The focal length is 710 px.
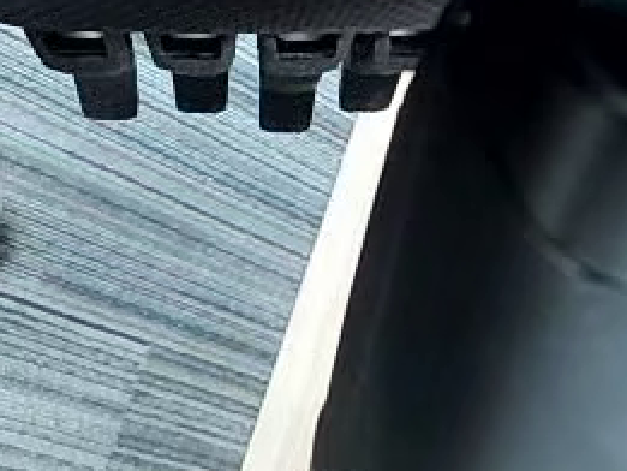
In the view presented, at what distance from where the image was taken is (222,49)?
4.57 inches

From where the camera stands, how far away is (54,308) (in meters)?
0.543

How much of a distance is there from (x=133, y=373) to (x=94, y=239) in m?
0.114

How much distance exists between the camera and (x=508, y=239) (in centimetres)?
4.7

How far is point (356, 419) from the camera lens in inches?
2.45

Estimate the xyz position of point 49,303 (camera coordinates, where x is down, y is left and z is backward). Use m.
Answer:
(0.053, 0.205, -0.541)

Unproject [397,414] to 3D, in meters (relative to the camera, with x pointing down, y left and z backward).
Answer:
(0.014, -0.006, -0.057)

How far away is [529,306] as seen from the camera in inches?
1.87

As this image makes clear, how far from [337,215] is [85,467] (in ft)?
1.007

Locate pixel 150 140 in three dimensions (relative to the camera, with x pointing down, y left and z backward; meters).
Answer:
(-0.079, 0.136, -0.587)

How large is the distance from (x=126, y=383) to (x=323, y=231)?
0.738ft

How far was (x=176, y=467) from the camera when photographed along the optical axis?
0.595 meters

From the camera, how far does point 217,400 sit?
24.27 inches

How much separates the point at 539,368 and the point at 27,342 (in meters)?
0.542

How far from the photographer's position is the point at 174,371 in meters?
0.595

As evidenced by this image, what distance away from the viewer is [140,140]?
0.582m

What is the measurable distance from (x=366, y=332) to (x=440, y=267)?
0.46 inches
